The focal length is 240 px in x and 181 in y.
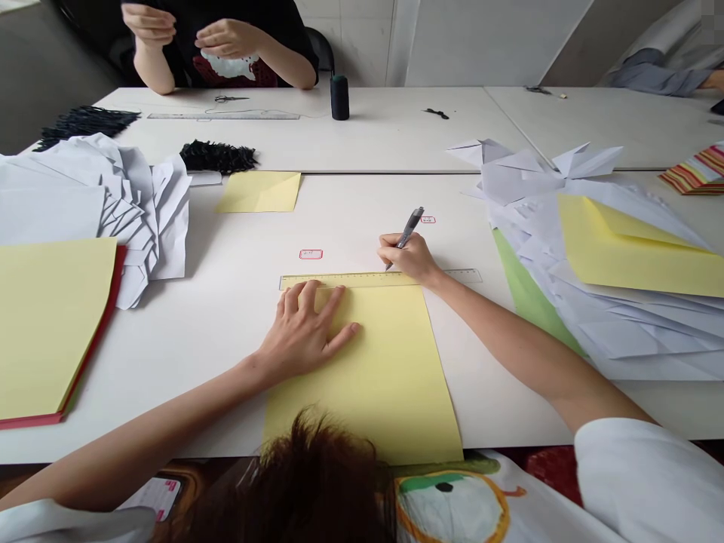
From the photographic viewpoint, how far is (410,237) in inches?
12.76

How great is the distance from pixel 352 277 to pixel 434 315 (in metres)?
0.141

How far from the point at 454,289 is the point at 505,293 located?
11.3 centimetres

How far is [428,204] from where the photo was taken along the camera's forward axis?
47.4 cm

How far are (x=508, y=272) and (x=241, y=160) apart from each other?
597 mm

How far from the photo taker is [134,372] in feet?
0.987

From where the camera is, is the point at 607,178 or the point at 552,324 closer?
the point at 552,324

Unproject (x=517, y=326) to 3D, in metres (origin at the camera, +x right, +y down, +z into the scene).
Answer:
(0.179, 0.084, 0.275)

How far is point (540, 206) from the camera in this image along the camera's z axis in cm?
45.9

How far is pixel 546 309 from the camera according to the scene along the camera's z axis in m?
0.347

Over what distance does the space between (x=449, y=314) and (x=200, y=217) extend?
489mm

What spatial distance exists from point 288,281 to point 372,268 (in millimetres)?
133

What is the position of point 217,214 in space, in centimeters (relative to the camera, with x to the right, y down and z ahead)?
(-27.2, -14.3, 44.5)

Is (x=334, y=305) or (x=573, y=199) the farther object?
(x=573, y=199)

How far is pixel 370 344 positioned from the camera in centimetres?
31.5

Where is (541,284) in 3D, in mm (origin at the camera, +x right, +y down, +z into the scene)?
(271, 27, 363)

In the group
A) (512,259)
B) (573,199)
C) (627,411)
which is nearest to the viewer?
(627,411)

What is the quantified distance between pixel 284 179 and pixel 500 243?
45.6 cm

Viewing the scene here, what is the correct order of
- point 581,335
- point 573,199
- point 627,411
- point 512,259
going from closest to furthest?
1. point 627,411
2. point 581,335
3. point 512,259
4. point 573,199

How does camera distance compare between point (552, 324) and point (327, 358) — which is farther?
point (552, 324)

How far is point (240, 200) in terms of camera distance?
1.528 feet

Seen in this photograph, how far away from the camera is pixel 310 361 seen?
0.277 m

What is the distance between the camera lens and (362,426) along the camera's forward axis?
0.261 metres
